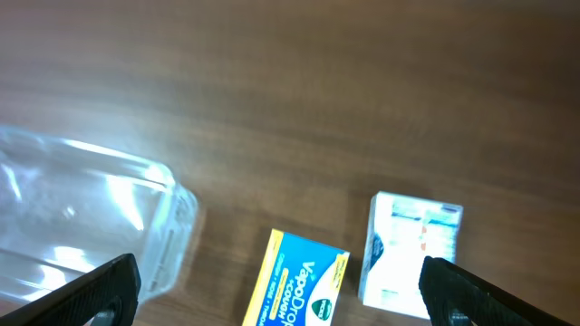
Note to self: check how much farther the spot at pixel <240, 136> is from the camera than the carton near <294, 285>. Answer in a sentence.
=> The distance from the camera to the spot at pixel <240, 136> exceeds that to the carton near <294, 285> by 7.9 cm.
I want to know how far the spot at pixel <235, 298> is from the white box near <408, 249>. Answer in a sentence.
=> The distance from the spot at pixel <235, 298> to the white box near <408, 249> is 18.1 cm.
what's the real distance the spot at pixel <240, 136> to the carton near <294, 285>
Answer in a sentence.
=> The distance of the spot at pixel <240, 136> from the carton near <294, 285> is about 18.1 cm.
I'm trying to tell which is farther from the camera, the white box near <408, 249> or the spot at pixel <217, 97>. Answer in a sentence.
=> Given the white box near <408, 249> and the spot at pixel <217, 97>, the farther one from the lens is the spot at pixel <217, 97>.
